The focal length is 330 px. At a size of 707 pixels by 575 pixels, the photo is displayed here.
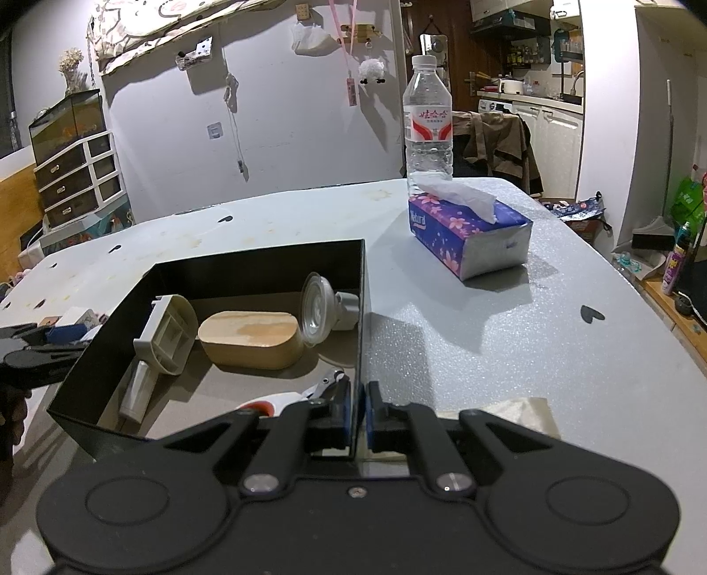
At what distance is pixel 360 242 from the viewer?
0.237 m

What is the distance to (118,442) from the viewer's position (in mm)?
105

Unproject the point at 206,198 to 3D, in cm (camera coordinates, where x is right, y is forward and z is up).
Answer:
(-58.8, 110.7, 41.2)

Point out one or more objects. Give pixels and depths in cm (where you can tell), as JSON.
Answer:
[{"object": "white tube", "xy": [137, 389], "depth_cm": 19.4}, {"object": "purple tissue pack", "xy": [469, 235], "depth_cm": 27.2}, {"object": "suction cup hook", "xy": [316, 314], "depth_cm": 24.7}, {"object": "wooden oval case", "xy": [252, 339], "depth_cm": 22.7}, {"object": "black box", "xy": [360, 310]}, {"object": "water bottle", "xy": [429, 124]}]

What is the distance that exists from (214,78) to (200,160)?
12.40 inches

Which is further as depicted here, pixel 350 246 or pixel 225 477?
pixel 350 246

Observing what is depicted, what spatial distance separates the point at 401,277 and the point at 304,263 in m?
0.105

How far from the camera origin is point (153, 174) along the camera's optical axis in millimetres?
1023

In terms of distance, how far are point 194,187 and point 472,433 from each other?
4.246 ft

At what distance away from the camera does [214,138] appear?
0.981 meters

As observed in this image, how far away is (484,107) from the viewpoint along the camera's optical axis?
234.7 cm

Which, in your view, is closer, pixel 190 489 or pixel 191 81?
pixel 190 489

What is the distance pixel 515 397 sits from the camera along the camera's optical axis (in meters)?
0.194

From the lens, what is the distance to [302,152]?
104.3 centimetres

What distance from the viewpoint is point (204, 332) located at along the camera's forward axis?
0.236m

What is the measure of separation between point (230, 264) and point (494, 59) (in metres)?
3.414

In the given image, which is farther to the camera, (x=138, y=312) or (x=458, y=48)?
(x=458, y=48)

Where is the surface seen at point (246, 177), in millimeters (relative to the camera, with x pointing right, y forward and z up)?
(-412, 1077, 469)
